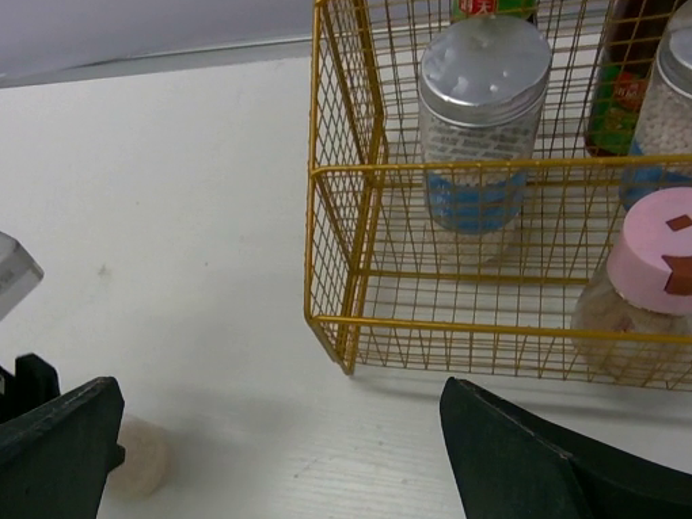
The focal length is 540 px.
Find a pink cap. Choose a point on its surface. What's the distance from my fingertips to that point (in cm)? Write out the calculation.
Where the fingertips would meet: pixel (277, 388), depth: about 14.9 cm
Pink cap: pixel (664, 255), depth: about 22.0 cm
Forward = object depth - fingertip depth = 22.0 - 14.9 = 7.1 cm
Right of the fingertips: about 16.1 cm
Down from the fingertips: about -4.5 cm
Total distance = sqrt(forward^2 + right^2 + down^2) = sqrt(7.1^2 + 16.1^2 + (-4.5)^2) = 18.2 cm
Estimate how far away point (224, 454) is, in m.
0.40
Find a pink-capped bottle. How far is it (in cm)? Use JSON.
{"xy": [654, 287], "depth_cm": 22.9}
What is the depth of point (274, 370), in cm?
41.3
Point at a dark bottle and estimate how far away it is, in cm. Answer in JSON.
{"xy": [639, 18], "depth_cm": 26.1}
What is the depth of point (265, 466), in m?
0.39
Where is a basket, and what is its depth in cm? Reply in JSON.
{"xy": [388, 305], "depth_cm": 40.4}
